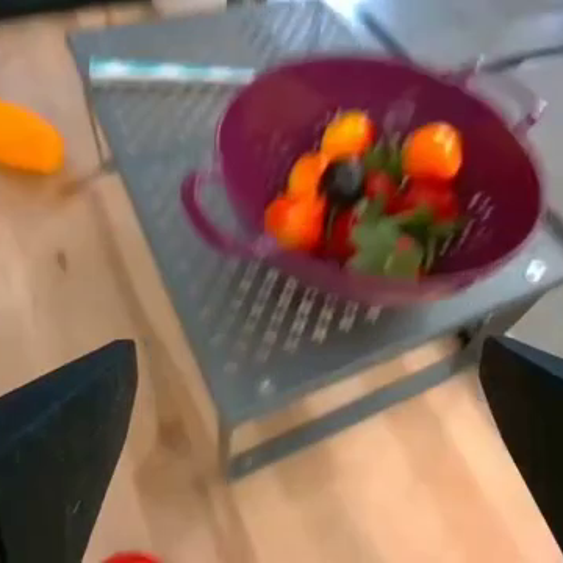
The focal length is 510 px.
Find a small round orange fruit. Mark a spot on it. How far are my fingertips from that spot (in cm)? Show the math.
Where the fingertips would meet: pixel (322, 365), depth ≈ 10.9 cm
Small round orange fruit: pixel (430, 150), depth ≈ 25.8 cm
Ahead = object depth - fingertip depth = 25.8 - 10.9 = 14.9 cm
Right of the fingertips ≈ 6.9 cm
Down from the fingertips ≈ -8.3 cm
Straight-line distance = √(ahead² + right² + down²) = √(14.9² + 6.9² + (-8.3)²) = 18.4 cm
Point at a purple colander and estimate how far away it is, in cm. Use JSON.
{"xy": [282, 110], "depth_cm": 27.5}
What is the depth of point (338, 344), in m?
0.254
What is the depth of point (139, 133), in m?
0.325
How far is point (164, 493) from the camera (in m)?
0.334
